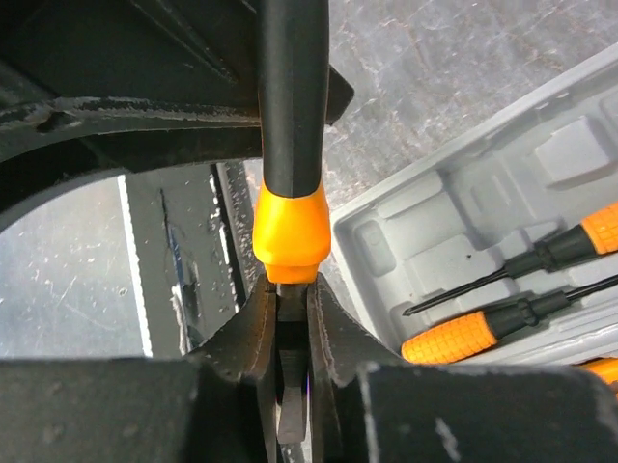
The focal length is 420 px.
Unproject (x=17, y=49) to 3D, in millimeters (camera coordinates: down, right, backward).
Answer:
(-41, -66, -92)

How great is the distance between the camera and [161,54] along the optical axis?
105mm

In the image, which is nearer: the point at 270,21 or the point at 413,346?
the point at 270,21

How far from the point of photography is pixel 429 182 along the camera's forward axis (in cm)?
25.6

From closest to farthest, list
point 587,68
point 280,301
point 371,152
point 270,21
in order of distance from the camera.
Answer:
point 270,21
point 280,301
point 587,68
point 371,152

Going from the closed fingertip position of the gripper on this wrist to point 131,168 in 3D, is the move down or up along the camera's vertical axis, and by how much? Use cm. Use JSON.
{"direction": "up", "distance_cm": 4.0}

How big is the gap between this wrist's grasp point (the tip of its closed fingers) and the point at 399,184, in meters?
0.13

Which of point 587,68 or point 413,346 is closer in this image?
point 587,68

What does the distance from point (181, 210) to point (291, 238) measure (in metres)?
0.30

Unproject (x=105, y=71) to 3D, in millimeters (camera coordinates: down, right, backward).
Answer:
(-39, -49, -100)

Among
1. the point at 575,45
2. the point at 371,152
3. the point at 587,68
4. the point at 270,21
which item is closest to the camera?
the point at 270,21

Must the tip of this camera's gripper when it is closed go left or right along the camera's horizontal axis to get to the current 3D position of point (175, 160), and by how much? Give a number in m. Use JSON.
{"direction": "left", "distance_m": 0.043}

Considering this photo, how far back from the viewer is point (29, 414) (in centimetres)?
3.1

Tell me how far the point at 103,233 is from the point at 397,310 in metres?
0.34

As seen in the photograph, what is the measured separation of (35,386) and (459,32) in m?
0.30

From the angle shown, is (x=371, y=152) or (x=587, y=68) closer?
(x=587, y=68)

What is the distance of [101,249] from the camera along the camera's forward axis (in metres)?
0.45

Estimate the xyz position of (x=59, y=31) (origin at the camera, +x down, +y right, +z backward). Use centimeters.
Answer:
(-4.7, -5.8, -9.5)

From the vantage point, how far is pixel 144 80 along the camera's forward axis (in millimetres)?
103

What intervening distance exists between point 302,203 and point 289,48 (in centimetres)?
3.8

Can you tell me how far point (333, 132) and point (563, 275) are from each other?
175 mm

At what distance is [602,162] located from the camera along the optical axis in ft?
0.69

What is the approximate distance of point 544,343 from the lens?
21.5 centimetres

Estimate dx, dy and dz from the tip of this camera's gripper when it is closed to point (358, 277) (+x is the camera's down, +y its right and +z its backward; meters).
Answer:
(0.012, 0.037, -0.125)

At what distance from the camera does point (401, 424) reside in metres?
0.03

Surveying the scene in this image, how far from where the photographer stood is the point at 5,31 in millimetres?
88

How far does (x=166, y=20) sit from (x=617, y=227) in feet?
0.70
